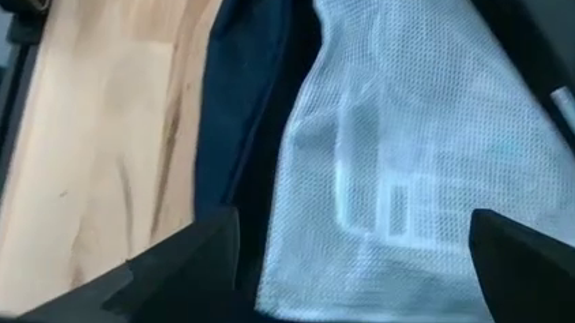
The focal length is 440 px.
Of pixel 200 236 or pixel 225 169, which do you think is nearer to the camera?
pixel 200 236

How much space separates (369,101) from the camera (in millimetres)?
246

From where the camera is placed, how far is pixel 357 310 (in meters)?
0.213

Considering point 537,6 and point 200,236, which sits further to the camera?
point 537,6

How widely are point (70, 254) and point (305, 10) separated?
216mm

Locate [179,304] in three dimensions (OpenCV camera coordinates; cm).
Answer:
(-1.7, 2.2, 7.1)

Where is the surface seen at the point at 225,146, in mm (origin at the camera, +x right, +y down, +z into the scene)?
(-34, -8, 248)

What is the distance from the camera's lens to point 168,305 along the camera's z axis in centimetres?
6.7

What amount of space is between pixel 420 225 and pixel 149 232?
6.83 inches

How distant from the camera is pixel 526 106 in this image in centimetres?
25.3

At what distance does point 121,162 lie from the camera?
0.310 m

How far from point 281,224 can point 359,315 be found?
0.190ft

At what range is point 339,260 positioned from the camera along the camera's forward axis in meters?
0.217

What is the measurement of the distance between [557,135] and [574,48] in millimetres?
54

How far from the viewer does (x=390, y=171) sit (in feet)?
0.776

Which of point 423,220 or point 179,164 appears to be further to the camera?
point 179,164

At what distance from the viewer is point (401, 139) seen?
0.797 ft

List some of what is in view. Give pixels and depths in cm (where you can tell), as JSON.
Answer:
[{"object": "black block", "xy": [564, 32], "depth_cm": 25.4}, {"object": "white mesh pouch", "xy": [429, 168]}]
